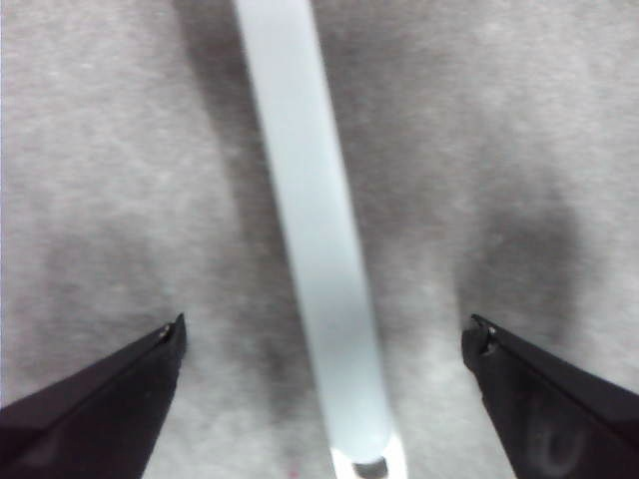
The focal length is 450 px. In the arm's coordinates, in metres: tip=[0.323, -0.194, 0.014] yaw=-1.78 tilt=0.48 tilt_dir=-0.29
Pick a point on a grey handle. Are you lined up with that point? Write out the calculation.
Grey handle: pixel (314, 250)
Going straight down, the gripper lands at: (326, 331)
Error right in the image ≈ -0.004 m
Error up in the image ≈ 0.023 m
Image right, in the arm's axes = (cos(yaw), sin(yaw)) = (cos(-1.78), sin(-1.78)) = (-0.208, -0.978)
Image up, in the arm's axes = (-sin(yaw), cos(yaw)) = (0.978, -0.208)
Move = error right × image right + error up × image up = -0.004 × (-0.208, -0.978) + 0.023 × (0.978, -0.208) = (0.023, -0.001) m
Goal = tip + move = (0.323, -0.194) + (0.023, -0.001) = (0.346, -0.195) m
Length of the move = √(0.023² + (-0.001)²) = 0.023 m
Lined up (within 0.02 m)? 0.023 ≥ 0.02, so no
